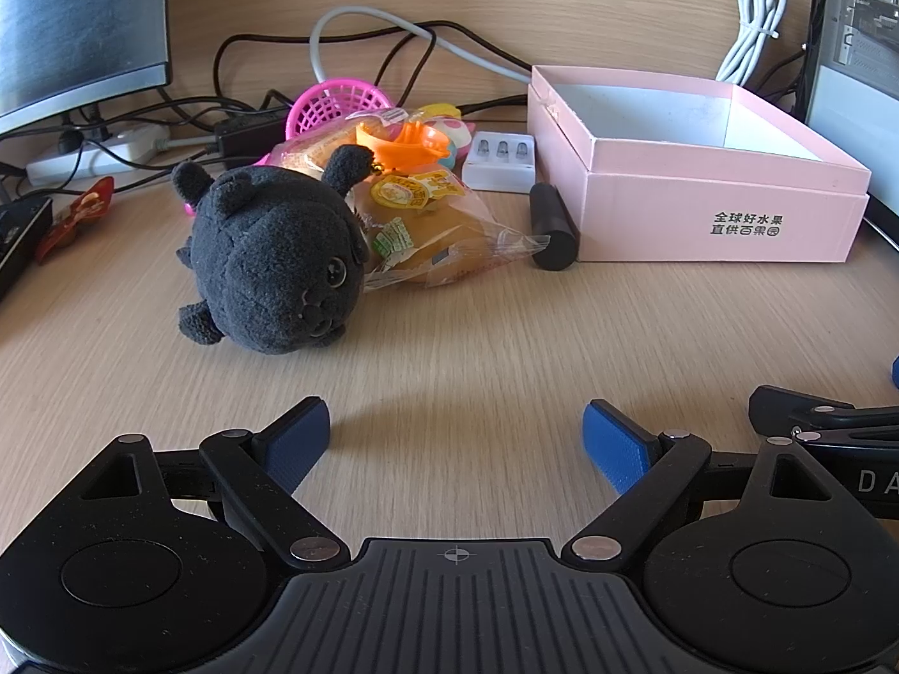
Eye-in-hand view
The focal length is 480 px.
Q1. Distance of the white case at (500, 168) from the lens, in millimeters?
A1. About 316 millimeters from the camera.

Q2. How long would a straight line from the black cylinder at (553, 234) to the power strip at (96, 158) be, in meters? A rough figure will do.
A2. About 0.46 meters.

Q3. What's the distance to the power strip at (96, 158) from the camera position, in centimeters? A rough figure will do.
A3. Estimated at 38 centimeters.

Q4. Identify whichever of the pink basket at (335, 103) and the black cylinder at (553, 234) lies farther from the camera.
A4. The pink basket is the farther one.

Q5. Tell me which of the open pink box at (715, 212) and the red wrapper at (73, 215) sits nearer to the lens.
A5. The nearer one is the open pink box.

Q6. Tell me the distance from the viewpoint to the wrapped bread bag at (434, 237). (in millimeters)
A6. Roughly 234 millimeters.

